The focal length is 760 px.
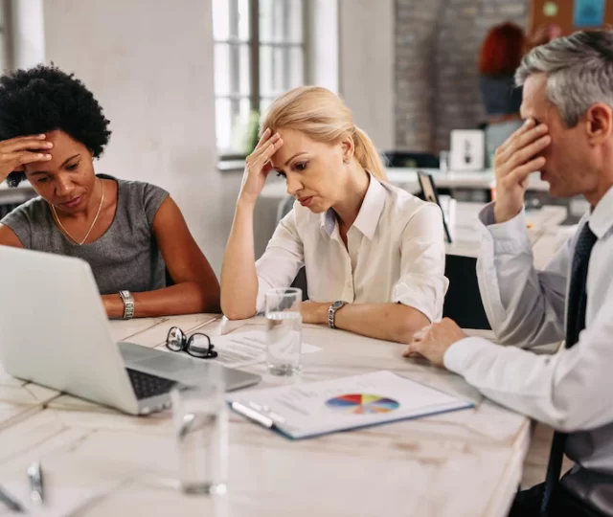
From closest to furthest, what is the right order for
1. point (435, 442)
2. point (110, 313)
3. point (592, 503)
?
1. point (435, 442)
2. point (592, 503)
3. point (110, 313)

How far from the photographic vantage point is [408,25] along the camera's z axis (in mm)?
6789

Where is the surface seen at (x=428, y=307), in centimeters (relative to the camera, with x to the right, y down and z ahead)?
(27, 11, 166)

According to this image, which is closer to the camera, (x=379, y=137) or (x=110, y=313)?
(x=110, y=313)

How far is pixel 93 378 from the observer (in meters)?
1.16

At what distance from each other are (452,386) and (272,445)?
1.22ft

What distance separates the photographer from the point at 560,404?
42.6 inches

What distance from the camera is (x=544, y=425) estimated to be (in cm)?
117

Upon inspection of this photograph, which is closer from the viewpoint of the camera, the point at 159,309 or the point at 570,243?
the point at 570,243

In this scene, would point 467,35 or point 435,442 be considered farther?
point 467,35

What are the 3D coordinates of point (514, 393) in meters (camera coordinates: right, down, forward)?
(0.31, 0.20, 1.13)

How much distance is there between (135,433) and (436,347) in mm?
548

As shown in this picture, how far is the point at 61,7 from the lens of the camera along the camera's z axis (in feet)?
11.5

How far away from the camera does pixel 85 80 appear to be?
3.62m

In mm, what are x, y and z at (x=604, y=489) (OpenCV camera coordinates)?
(484, 375, 1240)

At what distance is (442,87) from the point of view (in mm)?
7156

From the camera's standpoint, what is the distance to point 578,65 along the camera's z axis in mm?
1240

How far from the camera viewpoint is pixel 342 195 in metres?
1.93

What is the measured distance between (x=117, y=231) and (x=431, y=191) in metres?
1.18

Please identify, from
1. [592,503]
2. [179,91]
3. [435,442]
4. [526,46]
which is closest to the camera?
[435,442]

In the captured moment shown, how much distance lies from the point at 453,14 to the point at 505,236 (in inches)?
235

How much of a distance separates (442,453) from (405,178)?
356 centimetres

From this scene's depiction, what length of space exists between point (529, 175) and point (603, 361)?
48 cm
